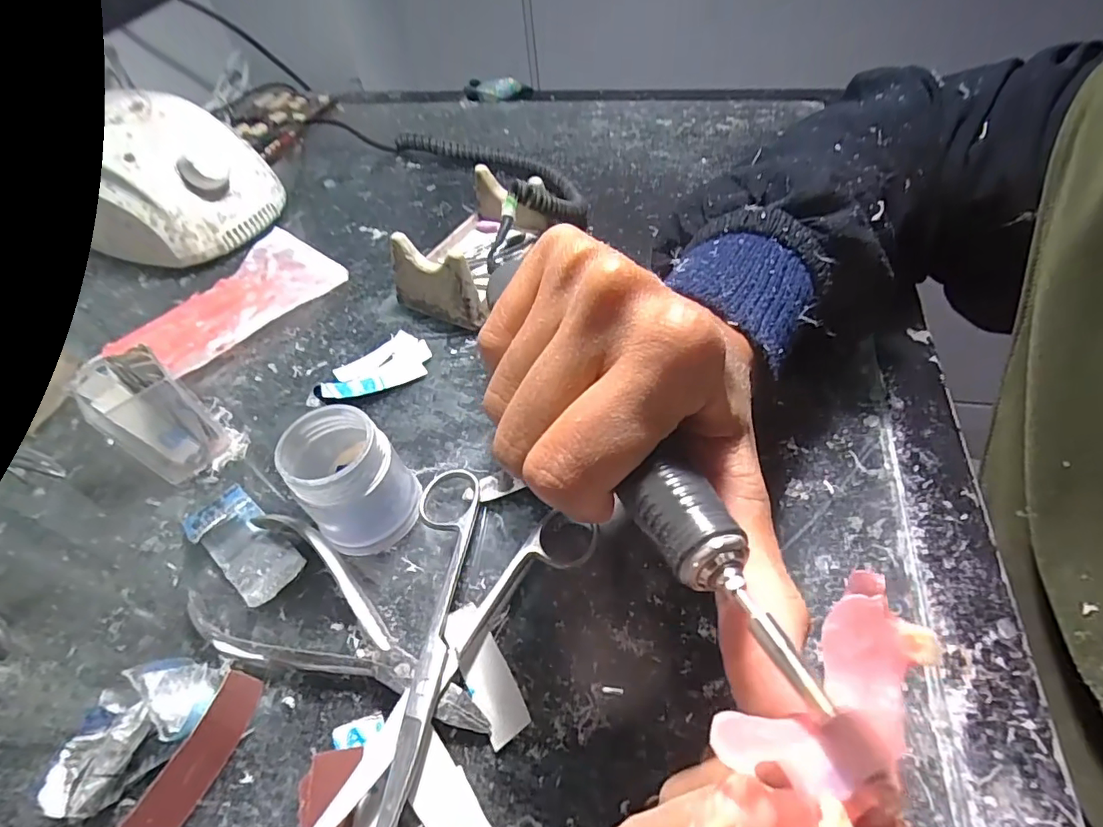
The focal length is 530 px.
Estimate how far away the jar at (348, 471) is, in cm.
21.5
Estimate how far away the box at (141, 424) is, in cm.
24.3
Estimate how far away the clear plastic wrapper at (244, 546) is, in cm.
22.3
